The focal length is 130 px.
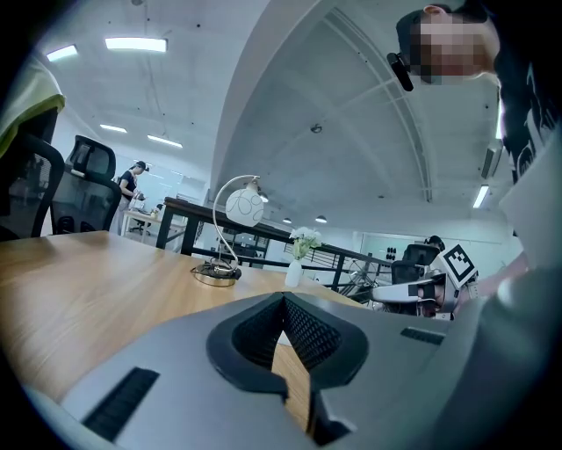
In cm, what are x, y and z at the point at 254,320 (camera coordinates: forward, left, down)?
(6.9, 1.5, 5.7)

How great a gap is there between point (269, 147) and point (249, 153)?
73.4cm

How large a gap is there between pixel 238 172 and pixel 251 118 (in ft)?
8.387

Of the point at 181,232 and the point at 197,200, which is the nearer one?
the point at 181,232

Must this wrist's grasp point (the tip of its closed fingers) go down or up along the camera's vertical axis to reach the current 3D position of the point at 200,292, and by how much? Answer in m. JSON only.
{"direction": "down", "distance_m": 0.133}

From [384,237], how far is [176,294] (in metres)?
7.343

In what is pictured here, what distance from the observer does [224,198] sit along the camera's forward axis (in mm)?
5890

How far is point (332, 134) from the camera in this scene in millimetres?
2449

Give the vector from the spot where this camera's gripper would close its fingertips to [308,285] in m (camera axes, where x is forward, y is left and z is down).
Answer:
(0.546, -0.142, 0.263)

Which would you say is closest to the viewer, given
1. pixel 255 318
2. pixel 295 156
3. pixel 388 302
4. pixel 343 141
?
pixel 255 318

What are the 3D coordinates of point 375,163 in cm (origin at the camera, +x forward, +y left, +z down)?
(278.3, -243.0, -156.9)

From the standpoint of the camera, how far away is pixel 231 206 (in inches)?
15.88

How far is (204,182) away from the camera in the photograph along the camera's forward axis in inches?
183.65

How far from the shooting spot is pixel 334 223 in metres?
6.611

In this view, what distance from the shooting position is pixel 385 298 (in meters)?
0.167

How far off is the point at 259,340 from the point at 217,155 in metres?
2.774

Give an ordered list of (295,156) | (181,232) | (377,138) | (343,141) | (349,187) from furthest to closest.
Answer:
(349,187)
(295,156)
(343,141)
(377,138)
(181,232)

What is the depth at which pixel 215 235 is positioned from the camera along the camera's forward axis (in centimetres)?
610.1

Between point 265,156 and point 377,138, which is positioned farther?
point 265,156

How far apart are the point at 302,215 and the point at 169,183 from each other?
6092mm

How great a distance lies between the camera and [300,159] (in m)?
3.529

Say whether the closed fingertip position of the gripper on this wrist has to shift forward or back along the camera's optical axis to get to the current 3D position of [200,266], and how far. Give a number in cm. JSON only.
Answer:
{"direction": "forward", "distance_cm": 32.0}

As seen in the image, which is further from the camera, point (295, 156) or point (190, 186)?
point (190, 186)

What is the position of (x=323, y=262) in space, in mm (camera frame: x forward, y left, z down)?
(6575, -2257, 1933)

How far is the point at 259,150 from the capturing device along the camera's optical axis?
353.3 cm

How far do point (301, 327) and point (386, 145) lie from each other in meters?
3.617

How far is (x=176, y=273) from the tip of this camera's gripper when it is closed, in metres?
0.446
